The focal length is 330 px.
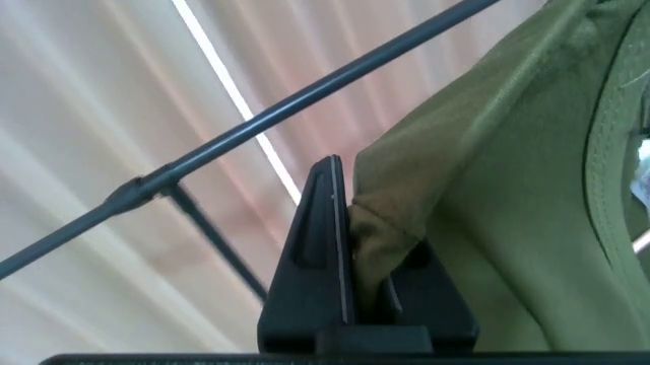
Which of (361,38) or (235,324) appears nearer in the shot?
(361,38)

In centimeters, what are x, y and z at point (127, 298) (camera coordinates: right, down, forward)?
(-42.5, 25.5, 71.1)

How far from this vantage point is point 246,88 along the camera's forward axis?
0.582 m

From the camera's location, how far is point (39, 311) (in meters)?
0.678

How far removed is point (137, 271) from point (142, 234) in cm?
9.6

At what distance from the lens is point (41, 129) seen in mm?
534

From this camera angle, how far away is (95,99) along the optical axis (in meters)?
0.533

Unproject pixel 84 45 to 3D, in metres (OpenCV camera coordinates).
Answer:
(-0.362, -0.209, 0.498)

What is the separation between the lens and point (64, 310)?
0.691 meters

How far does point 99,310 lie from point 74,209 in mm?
260

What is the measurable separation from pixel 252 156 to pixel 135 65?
0.789 feet

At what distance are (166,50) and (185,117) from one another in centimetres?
11.1

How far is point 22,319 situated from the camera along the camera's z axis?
679mm

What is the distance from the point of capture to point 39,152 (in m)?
0.548

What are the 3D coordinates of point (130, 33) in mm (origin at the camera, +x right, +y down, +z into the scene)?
(-294, -227, 502)

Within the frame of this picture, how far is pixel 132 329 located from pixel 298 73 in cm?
68.5

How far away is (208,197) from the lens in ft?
2.154

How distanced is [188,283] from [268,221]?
23.0cm

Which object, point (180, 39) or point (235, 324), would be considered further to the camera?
point (235, 324)

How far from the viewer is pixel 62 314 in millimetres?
694
